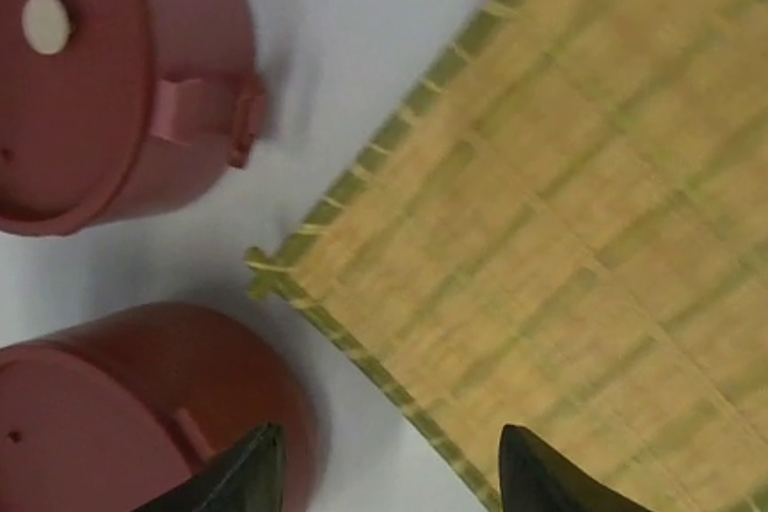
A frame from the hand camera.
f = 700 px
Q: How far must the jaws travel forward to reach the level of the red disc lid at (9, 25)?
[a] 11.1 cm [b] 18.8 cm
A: [b] 18.8 cm
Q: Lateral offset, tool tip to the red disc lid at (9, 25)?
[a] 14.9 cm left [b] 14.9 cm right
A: [a] 14.9 cm left
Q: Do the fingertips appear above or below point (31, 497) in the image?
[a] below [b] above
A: [b] above
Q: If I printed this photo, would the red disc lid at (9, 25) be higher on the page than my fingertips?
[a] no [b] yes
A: [b] yes
